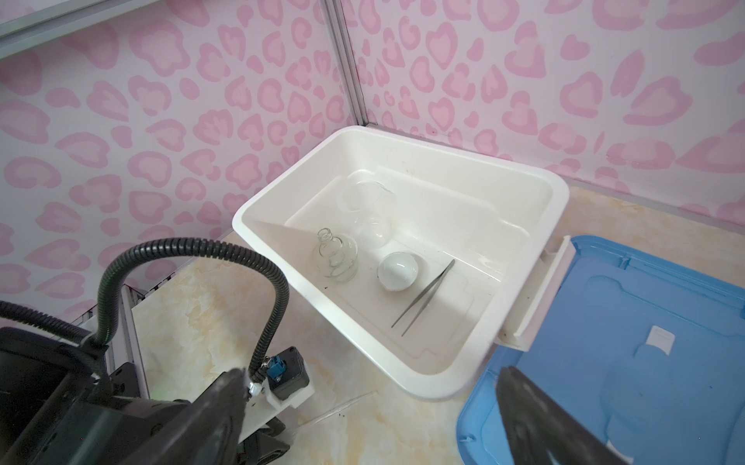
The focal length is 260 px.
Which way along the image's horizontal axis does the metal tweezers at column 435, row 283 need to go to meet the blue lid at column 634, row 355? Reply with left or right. right
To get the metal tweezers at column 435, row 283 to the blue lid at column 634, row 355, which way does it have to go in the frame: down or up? down
